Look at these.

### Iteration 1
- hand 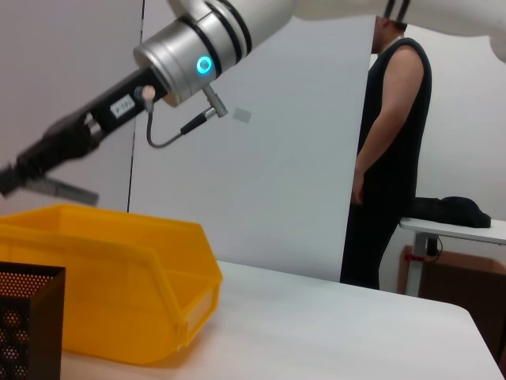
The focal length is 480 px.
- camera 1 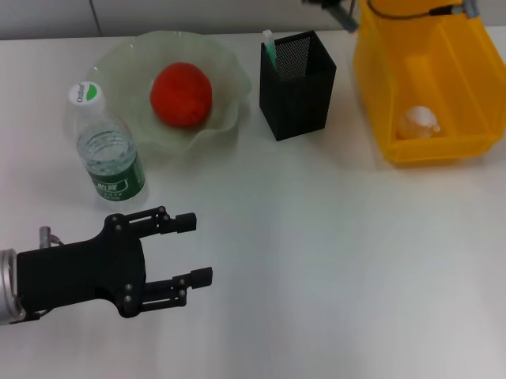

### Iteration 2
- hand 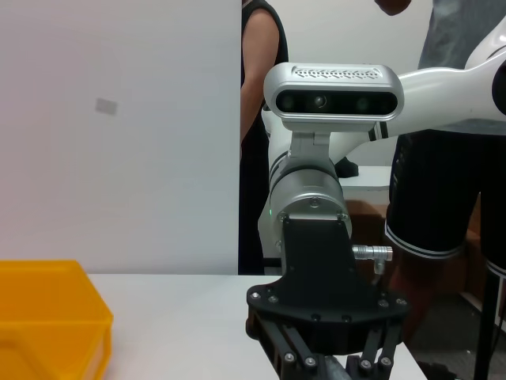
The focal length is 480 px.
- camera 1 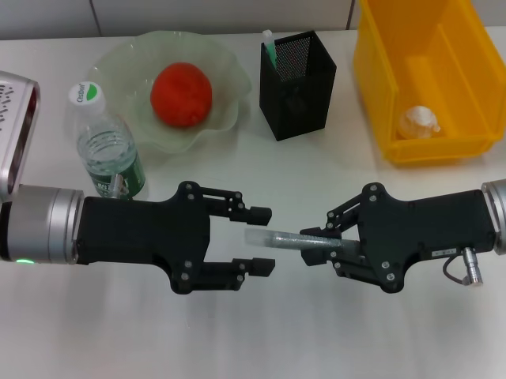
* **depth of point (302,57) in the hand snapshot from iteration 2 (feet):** 8.5
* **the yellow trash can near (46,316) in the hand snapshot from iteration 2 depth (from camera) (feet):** 1.5
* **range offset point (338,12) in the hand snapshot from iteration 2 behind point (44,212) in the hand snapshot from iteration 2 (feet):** 5.9
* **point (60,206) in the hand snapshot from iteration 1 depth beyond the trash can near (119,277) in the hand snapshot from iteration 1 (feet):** 0.5
